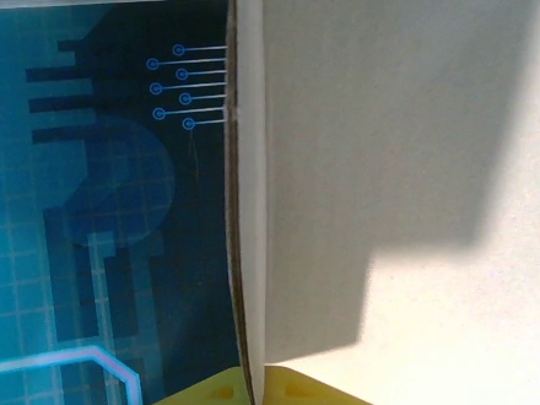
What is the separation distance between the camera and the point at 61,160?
634mm

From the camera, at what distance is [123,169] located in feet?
2.130

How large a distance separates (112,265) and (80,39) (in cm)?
31.7

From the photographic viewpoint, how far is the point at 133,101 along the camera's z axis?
66.6 cm

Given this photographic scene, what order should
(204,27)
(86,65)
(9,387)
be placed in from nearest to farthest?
(9,387)
(86,65)
(204,27)

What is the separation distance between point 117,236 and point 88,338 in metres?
0.137

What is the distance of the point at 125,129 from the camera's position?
0.658 meters

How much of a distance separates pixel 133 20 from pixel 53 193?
271 mm

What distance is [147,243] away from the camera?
0.642 m

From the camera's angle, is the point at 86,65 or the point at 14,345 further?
the point at 86,65

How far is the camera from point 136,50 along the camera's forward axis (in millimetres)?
678

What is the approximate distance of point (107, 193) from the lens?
2.101 ft

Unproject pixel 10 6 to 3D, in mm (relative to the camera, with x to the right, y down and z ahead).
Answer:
(-356, -268, 647)

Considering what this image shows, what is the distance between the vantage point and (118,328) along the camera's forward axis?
0.618m

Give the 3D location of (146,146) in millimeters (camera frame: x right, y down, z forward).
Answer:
(-171, -77, 661)

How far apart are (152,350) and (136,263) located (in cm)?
11.7

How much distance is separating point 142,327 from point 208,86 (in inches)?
13.67

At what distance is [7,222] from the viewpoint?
0.609 meters

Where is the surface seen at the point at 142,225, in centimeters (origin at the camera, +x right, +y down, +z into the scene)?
(-17.2, 3.1, 64.4)

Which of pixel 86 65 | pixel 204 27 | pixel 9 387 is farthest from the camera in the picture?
pixel 204 27

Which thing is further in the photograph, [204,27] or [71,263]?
[204,27]

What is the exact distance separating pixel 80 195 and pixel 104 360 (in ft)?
0.716

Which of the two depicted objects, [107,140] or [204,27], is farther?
[204,27]
